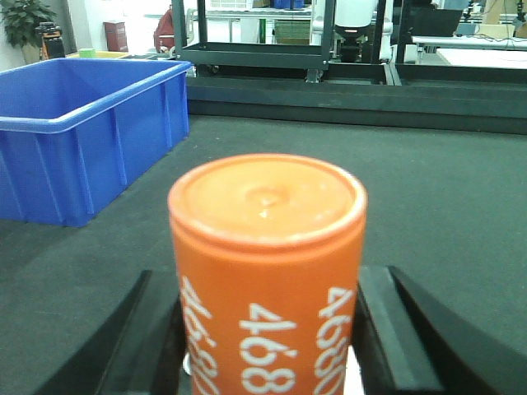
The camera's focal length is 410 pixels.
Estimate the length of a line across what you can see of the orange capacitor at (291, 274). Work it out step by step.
Real span: about 3.9 cm
Edge pixels: (178, 274), (358, 274)
Span in the image = 358 - 178 = 180 px
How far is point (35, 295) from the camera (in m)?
0.483
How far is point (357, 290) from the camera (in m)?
0.095
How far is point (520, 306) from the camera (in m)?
0.465
